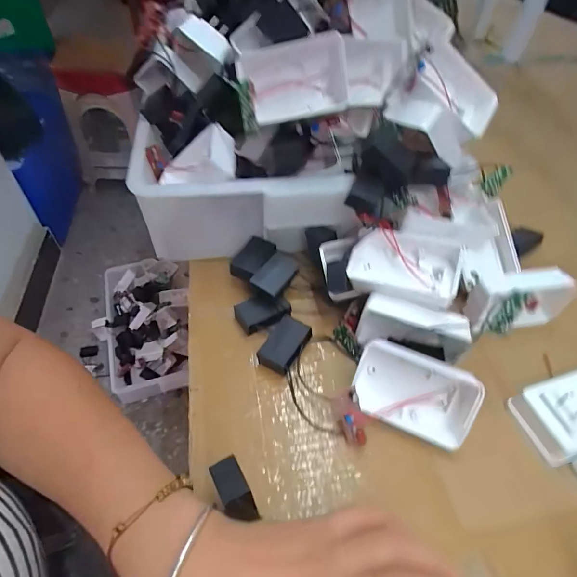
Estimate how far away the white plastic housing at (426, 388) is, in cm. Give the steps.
Edges: (357, 367), (475, 418)
Physical span: about 10.1 cm
Apparent span = sqrt((475 - 357)^2 + (418 - 367)^2) = 129 px
Focal length: about 370 px
Depth = focal length * physical span / apparent span = 370 * 10.1 / 129 = 29.0 cm
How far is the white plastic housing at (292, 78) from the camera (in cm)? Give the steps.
Edges: (237, 76), (345, 53)
Physical span: about 9.2 cm
Apparent span = sqrt((345 - 237)^2 + (76 - 53)^2) = 110 px
Depth = focal length * physical span / apparent span = 370 * 9.2 / 110 = 30.9 cm
